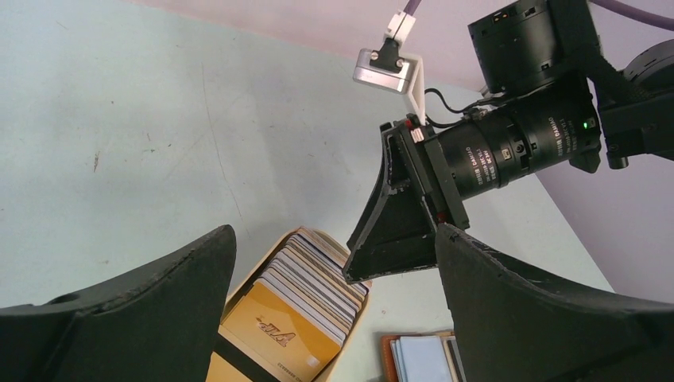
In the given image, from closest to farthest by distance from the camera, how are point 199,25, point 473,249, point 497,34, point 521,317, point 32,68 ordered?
point 521,317, point 473,249, point 497,34, point 32,68, point 199,25

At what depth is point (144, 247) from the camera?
0.954ft

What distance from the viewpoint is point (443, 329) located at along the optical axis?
0.390m

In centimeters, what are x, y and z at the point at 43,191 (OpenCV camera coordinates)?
(-24.3, -0.1, 27.8)

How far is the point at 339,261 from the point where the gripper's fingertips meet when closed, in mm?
171

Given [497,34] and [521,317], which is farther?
[497,34]

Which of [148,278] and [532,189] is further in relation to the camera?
[532,189]

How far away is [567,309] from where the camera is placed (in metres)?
0.064

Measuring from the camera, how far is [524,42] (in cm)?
21.7

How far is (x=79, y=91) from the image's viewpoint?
0.345 metres

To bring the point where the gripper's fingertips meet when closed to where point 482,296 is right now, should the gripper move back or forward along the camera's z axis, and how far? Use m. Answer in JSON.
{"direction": "back", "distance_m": 0.048}

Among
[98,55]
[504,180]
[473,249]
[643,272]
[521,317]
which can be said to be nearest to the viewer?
[521,317]

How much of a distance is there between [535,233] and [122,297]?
66.4cm

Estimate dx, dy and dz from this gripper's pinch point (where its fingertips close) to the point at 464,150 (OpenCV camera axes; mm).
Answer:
(89, -47, 88)

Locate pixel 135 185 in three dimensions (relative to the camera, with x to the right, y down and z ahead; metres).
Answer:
(-0.190, -0.007, 0.317)

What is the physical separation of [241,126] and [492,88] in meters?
0.291

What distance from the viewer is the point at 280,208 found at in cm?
37.9

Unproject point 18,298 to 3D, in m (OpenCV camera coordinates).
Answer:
(-0.222, 0.074, 0.235)

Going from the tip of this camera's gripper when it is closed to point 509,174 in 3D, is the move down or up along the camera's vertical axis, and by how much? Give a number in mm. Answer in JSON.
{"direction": "up", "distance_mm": 30}

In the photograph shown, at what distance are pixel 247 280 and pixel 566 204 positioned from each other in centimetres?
74.8

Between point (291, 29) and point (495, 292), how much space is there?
564 mm

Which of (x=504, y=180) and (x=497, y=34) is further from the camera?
(x=504, y=180)

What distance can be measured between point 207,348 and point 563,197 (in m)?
0.839

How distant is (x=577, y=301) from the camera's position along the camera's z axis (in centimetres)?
6.7

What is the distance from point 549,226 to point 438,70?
0.395 m

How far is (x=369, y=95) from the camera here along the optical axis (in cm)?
60.2

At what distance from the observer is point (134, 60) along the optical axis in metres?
0.401
